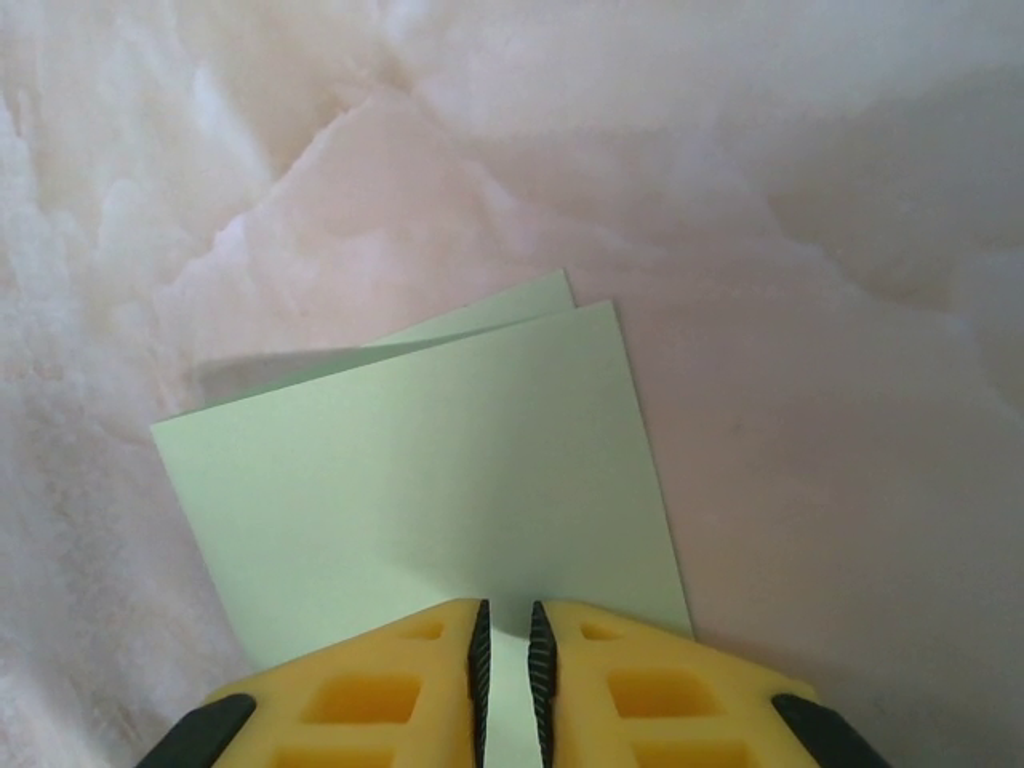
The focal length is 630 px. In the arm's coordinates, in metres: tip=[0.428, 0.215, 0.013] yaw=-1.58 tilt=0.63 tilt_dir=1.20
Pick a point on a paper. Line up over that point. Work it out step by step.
Paper: pixel (477, 464)
Going straight down, the gripper lands at: (521, 624)
Offset right in the image: about -0.007 m
Offset up in the image: about 0.024 m
Image right, in the arm's axes = (cos(yaw), sin(yaw)) = (cos(-1.58), sin(-1.58)) = (-0.009, -1.000)
Image up, in the arm's axes = (-sin(yaw), cos(yaw)) = (1.000, -0.009)
Move = offset right * image right + offset up * image up = -0.007 * (-0.009, -1.000) + 0.024 * (1.000, -0.009) = (0.024, 0.007) m
Target = tip + move = (0.428, 0.215) + (0.024, 0.007) = (0.452, 0.222) m
Length of the move = sqrt(0.024^2 + 0.007^2) = 0.025 m
Lined up already (within 0.02 m)? 0.025 >= 0.02, so no
